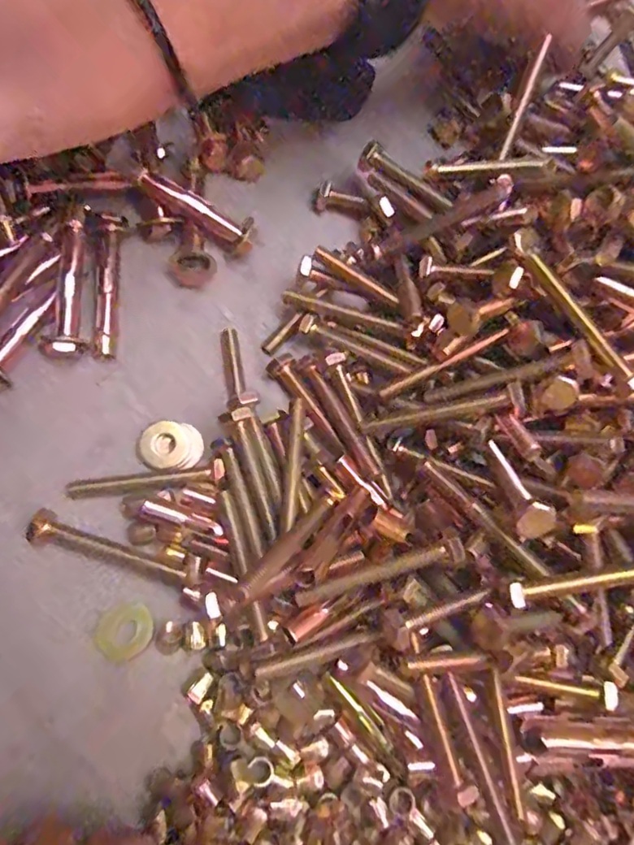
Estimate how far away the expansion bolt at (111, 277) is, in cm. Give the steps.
Edges: (112, 215), (101, 359)
True span ≈ 6.4 cm
Span in the image = √((112 − 101)² + (359 − 215)²) = 144 px
Focal length ≈ 570 px
Distance from the camera = focal length × true span / span in the image = 570 × 6.4 / 144 = 25.3 cm
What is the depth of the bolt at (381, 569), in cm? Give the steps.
Edges: (295, 595), (463, 547)
True span ≈ 6.4 cm
Span in the image = √((463 − 295)² + (595 − 547)²) = 175 px
Distance from the camera = focal length × true span / span in the image = 570 × 6.4 / 175 = 20.8 cm
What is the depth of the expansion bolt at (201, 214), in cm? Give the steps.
Edges: (136, 182), (251, 245)
True span ≈ 6.0 cm
Span in the image = √((251 − 136)² + (245 − 182)²) = 131 px
Distance from the camera = focal length × true span / span in the image = 570 × 6.0 / 131 = 26.1 cm
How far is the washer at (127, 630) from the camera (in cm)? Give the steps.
Edges: (92, 635), (153, 634)
True span ≈ 2.4 cm
Span in the image = √((153 − 92)² + (635 − 634)²) = 61 px
Distance from the camera = focal length × true span / span in the image = 570 × 2.4 / 61 = 22.4 cm
